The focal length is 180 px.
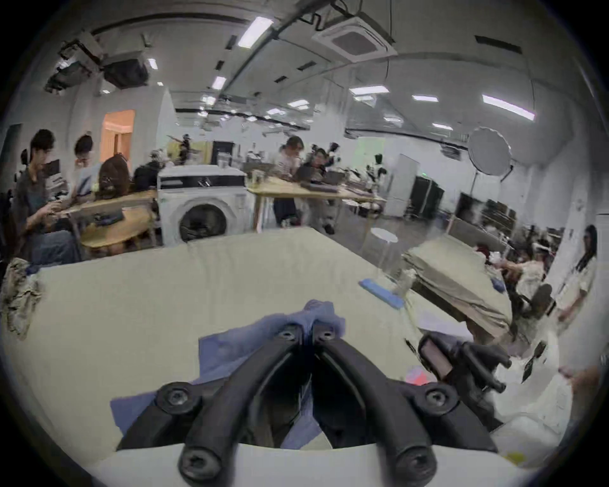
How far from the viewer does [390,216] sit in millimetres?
4538

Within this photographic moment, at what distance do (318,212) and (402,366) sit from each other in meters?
2.12

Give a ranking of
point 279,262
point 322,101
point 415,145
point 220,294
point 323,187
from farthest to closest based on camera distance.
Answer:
point 415,145, point 322,101, point 323,187, point 279,262, point 220,294

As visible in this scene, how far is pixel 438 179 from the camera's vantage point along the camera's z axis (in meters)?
5.42

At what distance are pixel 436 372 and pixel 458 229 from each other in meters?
3.37

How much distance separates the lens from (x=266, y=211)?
2262 millimetres

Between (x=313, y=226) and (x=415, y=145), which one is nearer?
(x=313, y=226)

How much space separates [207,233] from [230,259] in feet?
2.10

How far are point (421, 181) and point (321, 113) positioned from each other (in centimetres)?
406.9

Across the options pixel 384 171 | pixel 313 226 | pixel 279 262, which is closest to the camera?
pixel 279 262

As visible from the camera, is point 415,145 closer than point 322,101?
No

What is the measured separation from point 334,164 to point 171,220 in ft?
12.16

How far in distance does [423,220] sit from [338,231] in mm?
4253

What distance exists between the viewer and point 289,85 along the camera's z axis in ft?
18.61

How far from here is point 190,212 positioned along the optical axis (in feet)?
3.34

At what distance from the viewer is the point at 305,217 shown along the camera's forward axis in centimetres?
248.1

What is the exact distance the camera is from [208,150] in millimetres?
5772

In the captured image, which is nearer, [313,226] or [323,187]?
[323,187]

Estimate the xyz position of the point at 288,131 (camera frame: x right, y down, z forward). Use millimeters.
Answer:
(-697, -4812, 6747)

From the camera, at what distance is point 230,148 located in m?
6.15

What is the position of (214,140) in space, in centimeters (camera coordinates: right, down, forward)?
(-352.5, -403.1, 576.0)

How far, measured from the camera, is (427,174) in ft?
18.76

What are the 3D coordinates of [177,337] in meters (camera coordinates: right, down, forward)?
(-0.313, 0.230, 0.335)
